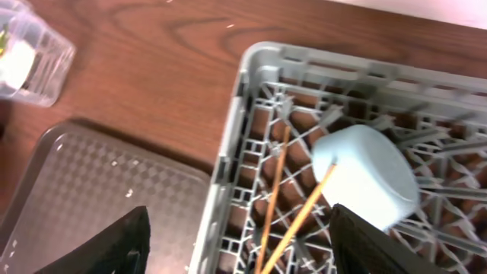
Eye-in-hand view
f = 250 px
Measured left/right from the fingertips, the wooden chopstick at (278, 176) sits 4.7 centimeters right.
For the fingertips to be even with the wooden chopstick at (278, 176), the arm must advance 20.0 centimeters.
